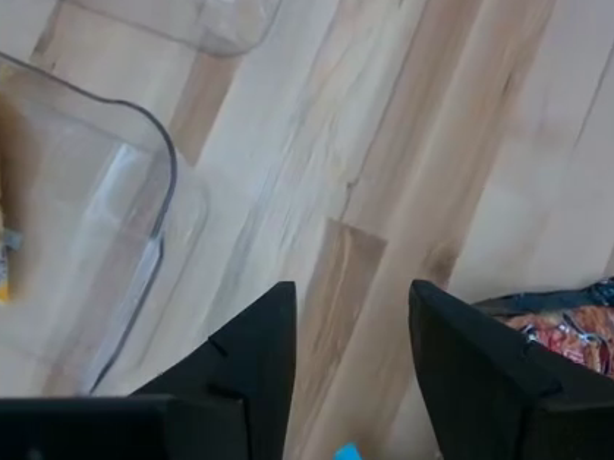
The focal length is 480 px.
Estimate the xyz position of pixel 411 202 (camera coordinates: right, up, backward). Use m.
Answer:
(0.065, 0.017, -0.298)

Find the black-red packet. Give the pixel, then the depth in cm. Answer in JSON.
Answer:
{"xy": [575, 325], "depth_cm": 26.0}

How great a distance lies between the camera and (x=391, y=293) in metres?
0.294

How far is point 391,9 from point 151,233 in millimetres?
212

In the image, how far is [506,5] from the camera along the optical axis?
30.5 centimetres

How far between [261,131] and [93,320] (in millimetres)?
159

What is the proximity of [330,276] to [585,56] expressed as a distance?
8.53 inches

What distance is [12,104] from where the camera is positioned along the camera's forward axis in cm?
30.8

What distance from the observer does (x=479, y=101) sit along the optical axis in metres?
0.301

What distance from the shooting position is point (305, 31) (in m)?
0.307

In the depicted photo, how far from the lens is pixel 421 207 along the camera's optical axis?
0.297 m

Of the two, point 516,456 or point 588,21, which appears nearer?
point 516,456

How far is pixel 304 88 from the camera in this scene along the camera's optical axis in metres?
0.304

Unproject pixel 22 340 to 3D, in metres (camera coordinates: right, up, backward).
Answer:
(-0.178, -0.069, -0.295)

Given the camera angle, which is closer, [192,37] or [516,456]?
[516,456]

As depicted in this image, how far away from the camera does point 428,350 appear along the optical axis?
92mm

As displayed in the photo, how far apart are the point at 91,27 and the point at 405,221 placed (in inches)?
9.55

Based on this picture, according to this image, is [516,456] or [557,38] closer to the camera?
[516,456]
